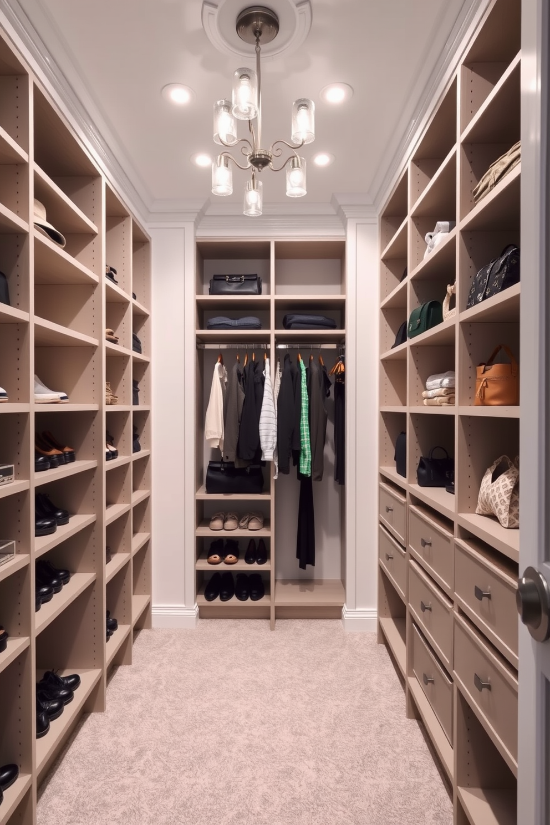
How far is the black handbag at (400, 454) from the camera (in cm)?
241.2
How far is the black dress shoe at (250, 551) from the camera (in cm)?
307.8
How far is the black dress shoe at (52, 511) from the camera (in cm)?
193.4
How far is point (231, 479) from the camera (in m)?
3.027
